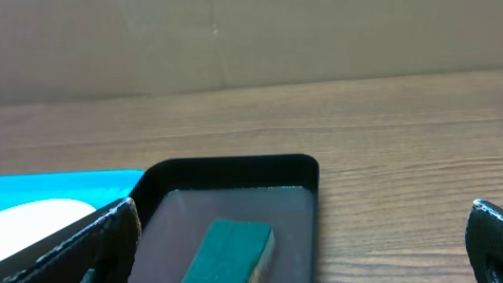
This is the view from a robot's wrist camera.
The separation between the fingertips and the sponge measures 209 mm.
